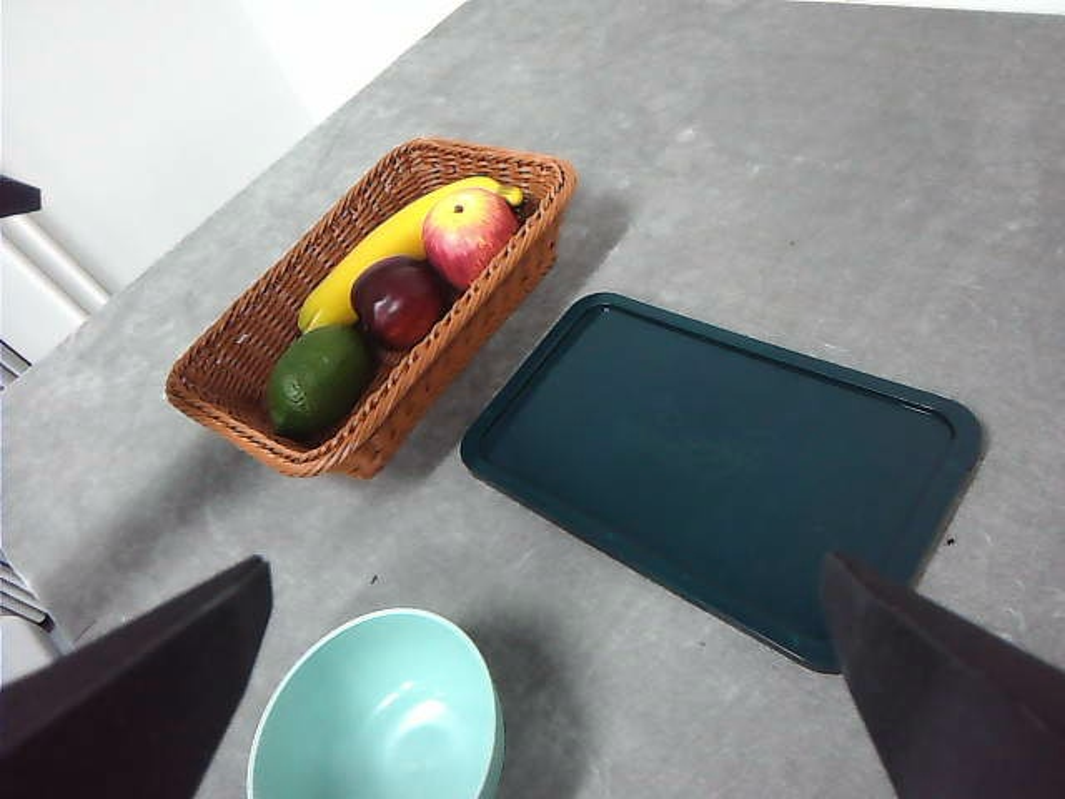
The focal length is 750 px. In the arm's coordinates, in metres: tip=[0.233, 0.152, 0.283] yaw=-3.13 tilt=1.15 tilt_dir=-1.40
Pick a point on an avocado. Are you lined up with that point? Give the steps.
Avocado: at (318, 380)
Where the gripper would land, going straight down: below the picture
Gap right in the picture ≈ -0.222 m
Gap up in the picture ≈ 0.281 m
Picture right, in the arm's axes = (cos(yaw), sin(yaw)) = (cos(-3.13), sin(-3.13)) = (-1.000, -0.012)
Picture up, in the arm's axes = (-sin(yaw), cos(yaw)) = (0.012, -1.000)
Move = gap right × picture right + gap up × picture up = -0.222 × (-1.000, -0.012) + 0.281 × (0.012, -1.000) = (0.225, -0.278) m
New position = tip + move = (0.233, 0.152) + (0.225, -0.278) = (0.458, -0.126) m
Distance to move = √(0.225² + (-0.278)²) = 0.358 m
Lined up (within 0.02 m)? 0.358 ≥ 0.02, so no
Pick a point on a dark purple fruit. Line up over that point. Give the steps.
Dark purple fruit: at (395, 298)
Where the gripper would land, going straight down: below the picture
Gap right in the picture ≈ -0.170 m
Gap up in the picture ≈ 0.336 m
Picture right, in the arm's axes = (cos(yaw), sin(yaw)) = (cos(-3.13), sin(-3.13)) = (-1.000, -0.012)
Picture up, in the arm's axes = (-sin(yaw), cos(yaw)) = (0.012, -1.000)
Move = gap right × picture right + gap up × picture up = -0.170 × (-1.000, -0.012) + 0.336 × (0.012, -1.000) = (0.174, -0.334) m
New position = tip + move = (0.233, 0.152) + (0.174, -0.334) = (0.407, -0.182) m
Distance to move = √(0.174² + (-0.334)²) = 0.377 m
Lined up before the move (within 0.02 m)? 0.377 ≥ 0.02, so no
